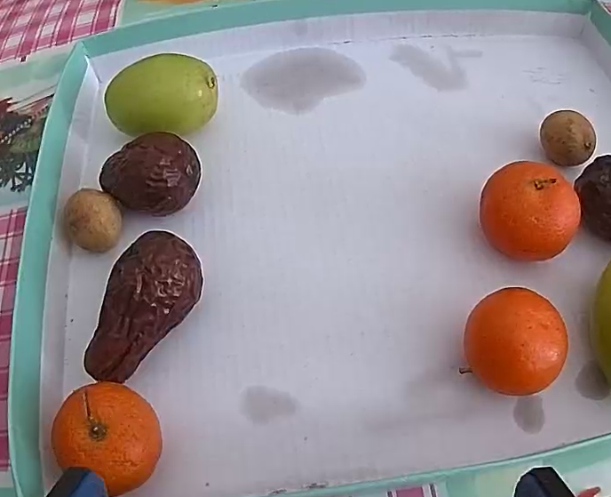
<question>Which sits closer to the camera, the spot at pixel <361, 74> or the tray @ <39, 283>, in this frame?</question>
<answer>The tray @ <39, 283>.</answer>
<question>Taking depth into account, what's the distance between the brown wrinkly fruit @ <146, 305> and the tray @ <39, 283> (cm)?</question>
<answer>5.2 cm.</answer>
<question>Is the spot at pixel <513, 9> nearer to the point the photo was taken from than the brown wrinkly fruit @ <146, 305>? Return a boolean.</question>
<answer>False</answer>
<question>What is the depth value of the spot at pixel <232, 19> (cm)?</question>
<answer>26.5 cm.</answer>
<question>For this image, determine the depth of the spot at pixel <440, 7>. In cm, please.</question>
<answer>27.1 cm.</answer>
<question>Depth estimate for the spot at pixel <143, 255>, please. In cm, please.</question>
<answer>17.7 cm.</answer>
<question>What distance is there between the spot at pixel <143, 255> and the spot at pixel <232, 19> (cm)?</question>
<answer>15.1 cm.</answer>
